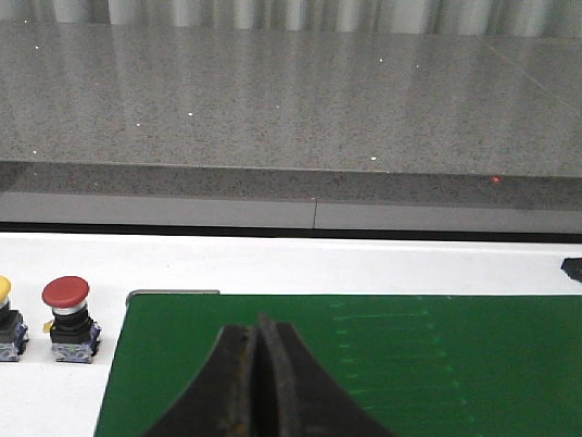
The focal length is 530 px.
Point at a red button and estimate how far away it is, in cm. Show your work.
Position in the image: (68, 290)
Endpoints: (42, 292), (88, 292)
Size in pixels = 88 - 42 = 46 px
Actual size ~ 3.7 cm
Depth = focal length * actual size / size in pixels = 530 * 3.7 / 46 = 42.6 cm
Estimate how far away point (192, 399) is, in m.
0.085
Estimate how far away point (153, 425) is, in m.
0.076
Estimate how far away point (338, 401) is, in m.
0.083
